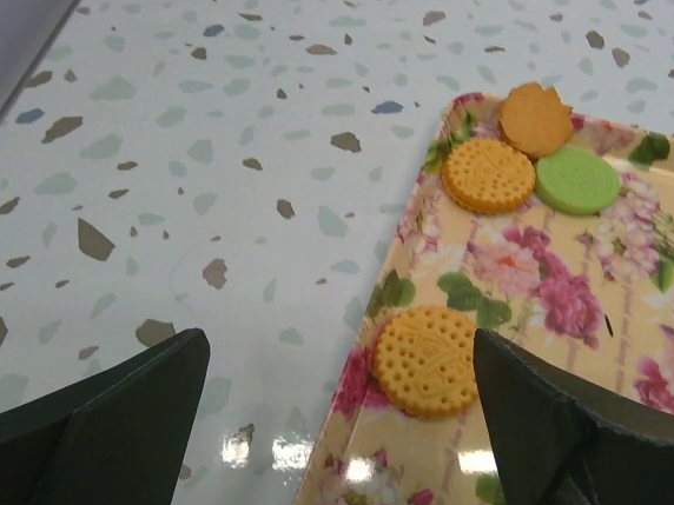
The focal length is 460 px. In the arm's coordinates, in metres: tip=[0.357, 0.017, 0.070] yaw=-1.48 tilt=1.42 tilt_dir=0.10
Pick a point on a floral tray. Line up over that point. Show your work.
Floral tray: at (618, 294)
Spot straight below the gripper: (345, 383)
Error right in the picture ≈ 0.129 m
Error up in the picture ≈ 0.047 m
Picture right, in the arm's axes = (cos(yaw), sin(yaw)) = (cos(-1.48), sin(-1.48)) = (0.091, -0.996)
Picture up, in the arm's axes = (-sin(yaw), cos(yaw)) = (0.996, 0.091)
Move = error right * picture right + error up * picture up = 0.129 * (0.091, -0.996) + 0.047 * (0.996, 0.091) = (0.059, -0.124) m
Target = tip + move = (0.357, 0.017) + (0.059, -0.124) = (0.416, -0.107) m
Length of the move = sqrt(0.059^2 + (-0.124)^2) = 0.137 m
Lined up before moving (within 0.02 m)? 0.137 >= 0.02, so no
